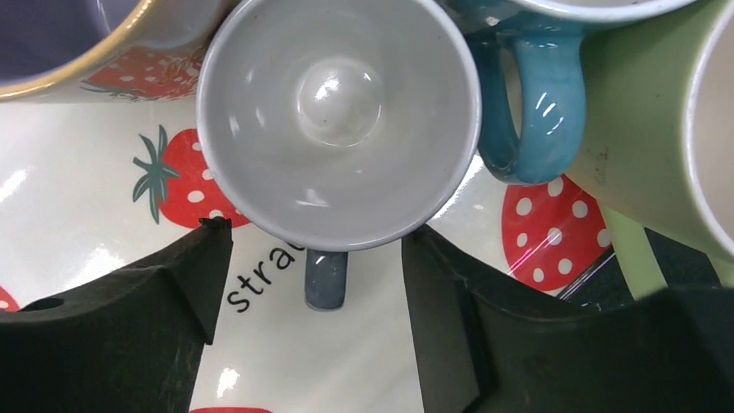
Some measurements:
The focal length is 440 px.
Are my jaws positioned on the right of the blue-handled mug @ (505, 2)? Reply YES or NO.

NO.

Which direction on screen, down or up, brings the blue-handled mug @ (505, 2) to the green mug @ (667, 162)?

Down.

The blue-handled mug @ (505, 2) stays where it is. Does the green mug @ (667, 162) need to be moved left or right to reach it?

Left.

